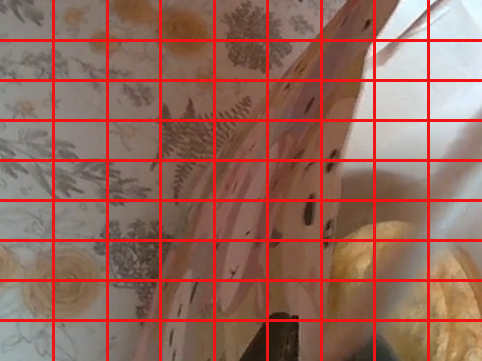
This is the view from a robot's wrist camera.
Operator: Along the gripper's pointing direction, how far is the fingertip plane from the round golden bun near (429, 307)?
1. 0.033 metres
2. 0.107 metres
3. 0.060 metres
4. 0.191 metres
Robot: 2.
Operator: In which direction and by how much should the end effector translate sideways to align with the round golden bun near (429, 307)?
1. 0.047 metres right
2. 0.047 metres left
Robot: 1.
